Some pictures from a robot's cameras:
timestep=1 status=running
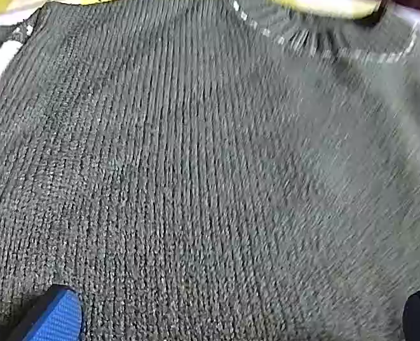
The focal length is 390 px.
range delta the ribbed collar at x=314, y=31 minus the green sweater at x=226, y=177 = 9.3cm
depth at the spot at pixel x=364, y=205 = 15.4cm
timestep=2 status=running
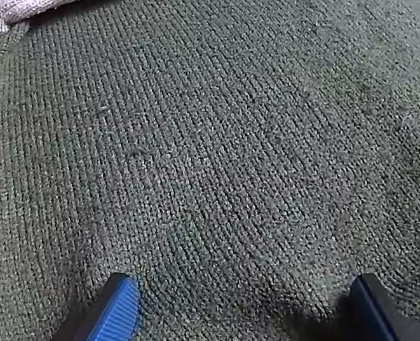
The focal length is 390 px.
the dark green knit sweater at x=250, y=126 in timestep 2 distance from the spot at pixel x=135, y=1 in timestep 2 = 11.9cm
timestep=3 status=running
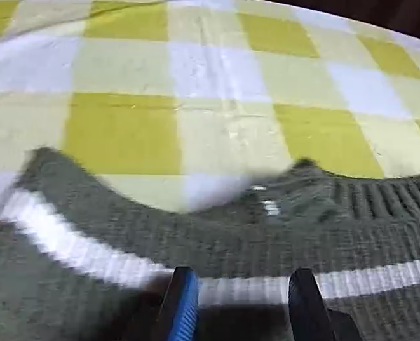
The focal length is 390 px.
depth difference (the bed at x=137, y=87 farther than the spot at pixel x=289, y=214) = 5.5cm
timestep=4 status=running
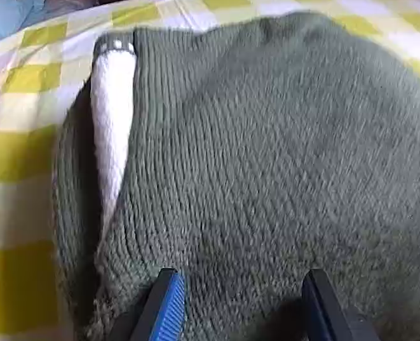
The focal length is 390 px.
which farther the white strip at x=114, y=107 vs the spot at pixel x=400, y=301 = The white strip at x=114, y=107
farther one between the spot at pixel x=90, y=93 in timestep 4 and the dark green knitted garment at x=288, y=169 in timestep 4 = The spot at pixel x=90, y=93 in timestep 4
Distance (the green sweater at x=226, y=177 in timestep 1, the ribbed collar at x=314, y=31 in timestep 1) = 14.9cm
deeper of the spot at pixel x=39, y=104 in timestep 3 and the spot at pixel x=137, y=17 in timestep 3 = The spot at pixel x=137, y=17 in timestep 3
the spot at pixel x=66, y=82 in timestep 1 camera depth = 17.9cm
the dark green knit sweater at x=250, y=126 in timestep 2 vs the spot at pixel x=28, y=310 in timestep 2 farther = The dark green knit sweater at x=250, y=126 in timestep 2
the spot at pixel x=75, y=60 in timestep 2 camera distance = 18.8cm
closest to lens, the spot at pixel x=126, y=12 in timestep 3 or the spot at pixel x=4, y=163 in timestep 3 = The spot at pixel x=4, y=163 in timestep 3
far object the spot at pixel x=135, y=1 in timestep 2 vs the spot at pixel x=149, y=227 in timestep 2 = The spot at pixel x=135, y=1 in timestep 2
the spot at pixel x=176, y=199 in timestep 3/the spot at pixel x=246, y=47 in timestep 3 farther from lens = The spot at pixel x=246, y=47 in timestep 3
